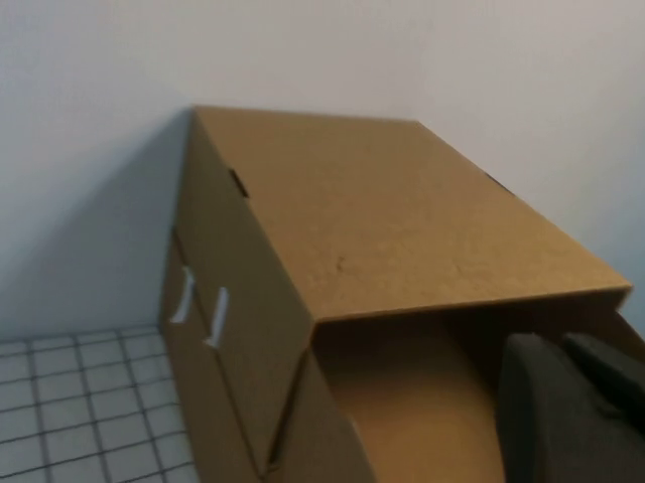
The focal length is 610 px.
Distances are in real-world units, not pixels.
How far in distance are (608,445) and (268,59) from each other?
0.518 metres

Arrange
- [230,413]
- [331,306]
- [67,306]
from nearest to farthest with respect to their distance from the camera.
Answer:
[331,306] < [230,413] < [67,306]

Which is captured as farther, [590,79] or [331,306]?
[590,79]

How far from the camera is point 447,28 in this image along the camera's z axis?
60.5 cm

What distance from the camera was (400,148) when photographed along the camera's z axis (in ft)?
1.904

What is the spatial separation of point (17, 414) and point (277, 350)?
14.74 inches

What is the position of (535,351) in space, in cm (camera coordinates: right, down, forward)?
(3.7, 1.8, 10.7)

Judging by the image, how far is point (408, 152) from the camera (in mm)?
577

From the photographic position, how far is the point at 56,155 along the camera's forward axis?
54.7 centimetres

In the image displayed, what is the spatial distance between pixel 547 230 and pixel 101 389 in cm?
47.5

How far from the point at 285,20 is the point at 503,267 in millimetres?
283

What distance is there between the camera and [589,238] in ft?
3.149

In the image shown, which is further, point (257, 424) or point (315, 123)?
point (315, 123)

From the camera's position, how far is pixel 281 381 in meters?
0.378

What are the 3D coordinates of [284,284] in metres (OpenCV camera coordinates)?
(-0.024, 0.022, 0.367)

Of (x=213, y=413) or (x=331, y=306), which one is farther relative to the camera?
(x=213, y=413)

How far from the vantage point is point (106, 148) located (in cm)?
55.6

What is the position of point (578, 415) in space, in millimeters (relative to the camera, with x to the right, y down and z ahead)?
(35, 23, 86)

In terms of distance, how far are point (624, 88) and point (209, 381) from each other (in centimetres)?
60.4

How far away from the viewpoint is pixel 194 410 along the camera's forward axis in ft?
1.948

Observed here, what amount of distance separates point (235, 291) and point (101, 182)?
21.7 centimetres

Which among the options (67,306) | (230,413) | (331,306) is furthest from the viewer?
(67,306)

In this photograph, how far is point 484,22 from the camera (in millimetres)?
617
